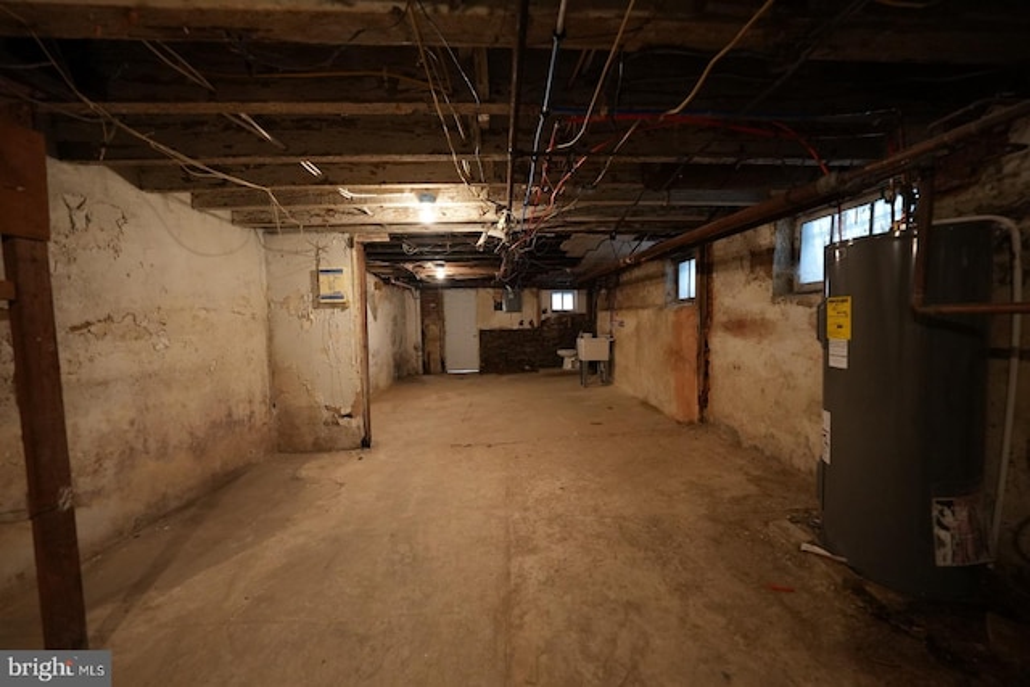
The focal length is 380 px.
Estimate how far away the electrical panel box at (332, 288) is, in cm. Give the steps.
Edge pixels: (332, 267), (332, 304)
True size ~ 33.1 cm
Size in pixels = 304 - 267 = 37 px
Depth = focal length * true size / size in pixels = 380 * 33.1 / 37 = 339.9 cm
